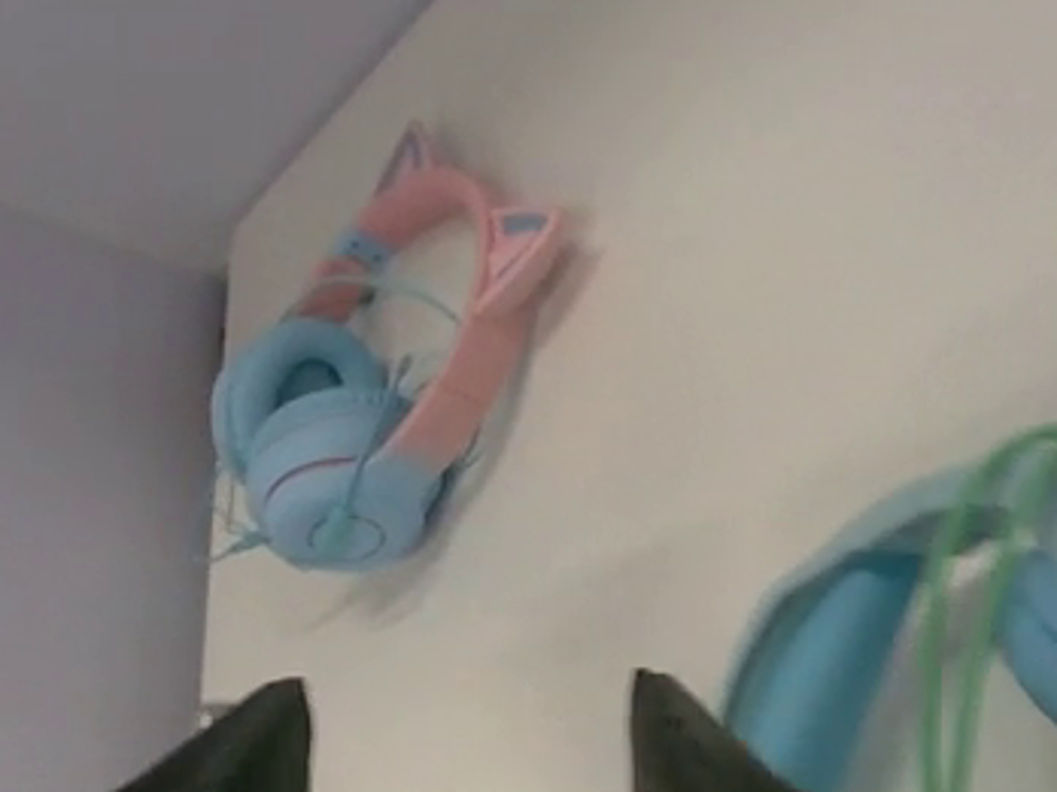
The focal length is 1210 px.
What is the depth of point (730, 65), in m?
0.430
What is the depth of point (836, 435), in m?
0.357
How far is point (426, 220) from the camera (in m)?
0.569
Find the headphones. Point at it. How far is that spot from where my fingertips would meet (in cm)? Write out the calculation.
Where the fingertips would meet: pixel (467, 710), depth ≈ 14.9 cm
Headphones: pixel (344, 462), depth ≈ 49.3 cm
Ahead = object depth − fingertip depth = 49.3 − 14.9 = 34.4 cm
Right of the fingertips ≈ -6.3 cm
Down from the fingertips ≈ -5.7 cm
Straight-line distance = √(ahead² + right² + down²) = √(34.4² + (-6.3)² + (-5.7)²) = 35.4 cm
